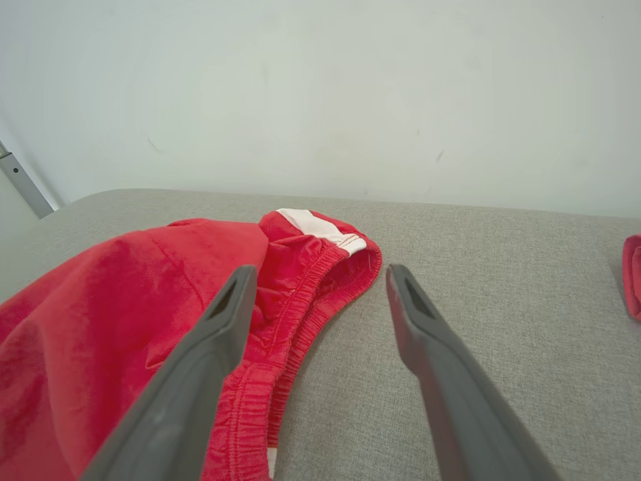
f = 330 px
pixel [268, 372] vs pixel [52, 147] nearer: pixel [268, 372]
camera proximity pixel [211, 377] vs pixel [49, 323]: pixel [211, 377]
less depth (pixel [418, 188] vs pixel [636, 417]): pixel [636, 417]
